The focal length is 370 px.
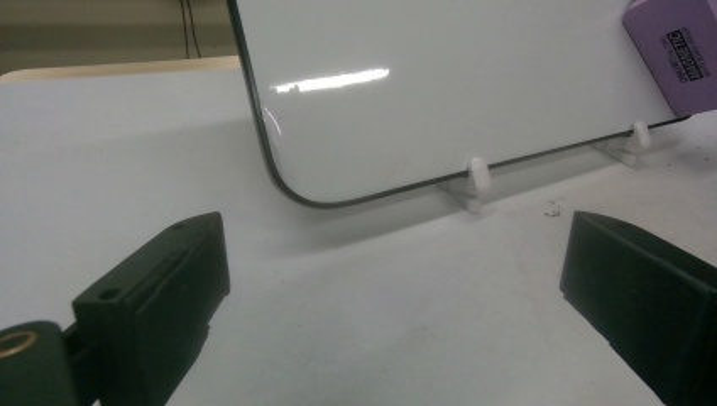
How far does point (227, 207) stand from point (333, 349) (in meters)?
0.11

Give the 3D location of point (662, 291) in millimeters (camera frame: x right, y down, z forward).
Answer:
(55, 16, 66)

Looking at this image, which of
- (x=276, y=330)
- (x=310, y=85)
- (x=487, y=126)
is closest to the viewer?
(x=276, y=330)

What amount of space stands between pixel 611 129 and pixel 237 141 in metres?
0.29

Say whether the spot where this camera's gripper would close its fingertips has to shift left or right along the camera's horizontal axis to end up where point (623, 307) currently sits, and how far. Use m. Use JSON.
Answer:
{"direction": "right", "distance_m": 0.045}

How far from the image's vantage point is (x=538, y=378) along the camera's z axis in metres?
0.16

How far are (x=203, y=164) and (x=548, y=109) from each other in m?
0.24

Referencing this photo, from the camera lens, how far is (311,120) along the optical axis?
0.19 meters

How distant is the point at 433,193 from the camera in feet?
0.83

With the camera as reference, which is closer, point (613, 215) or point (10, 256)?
point (10, 256)

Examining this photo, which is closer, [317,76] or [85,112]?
[317,76]

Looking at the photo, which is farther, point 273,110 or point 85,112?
point 85,112

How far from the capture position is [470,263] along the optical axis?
0.684 ft

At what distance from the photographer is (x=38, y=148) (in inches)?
9.96

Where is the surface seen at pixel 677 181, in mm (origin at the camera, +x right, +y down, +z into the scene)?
(257, -17, 293)

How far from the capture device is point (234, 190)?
0.783 ft

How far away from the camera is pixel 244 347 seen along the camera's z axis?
0.526ft

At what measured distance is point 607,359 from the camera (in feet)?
0.56

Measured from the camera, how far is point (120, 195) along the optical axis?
226 millimetres

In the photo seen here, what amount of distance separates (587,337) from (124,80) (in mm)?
405

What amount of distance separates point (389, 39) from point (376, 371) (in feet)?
0.57

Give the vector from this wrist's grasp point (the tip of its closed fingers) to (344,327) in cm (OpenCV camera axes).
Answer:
(-1.6, 5.1, 5.8)

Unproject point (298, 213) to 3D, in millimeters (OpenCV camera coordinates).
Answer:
(-37, 7, 226)

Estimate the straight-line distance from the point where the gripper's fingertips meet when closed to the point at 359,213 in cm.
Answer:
11.8

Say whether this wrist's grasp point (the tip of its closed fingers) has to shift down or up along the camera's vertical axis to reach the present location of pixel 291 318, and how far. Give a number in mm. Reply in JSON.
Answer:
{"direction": "down", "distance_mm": 47}

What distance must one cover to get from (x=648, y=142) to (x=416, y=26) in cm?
21.9

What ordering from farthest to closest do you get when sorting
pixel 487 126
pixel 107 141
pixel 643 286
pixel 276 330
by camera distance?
pixel 107 141, pixel 487 126, pixel 276 330, pixel 643 286
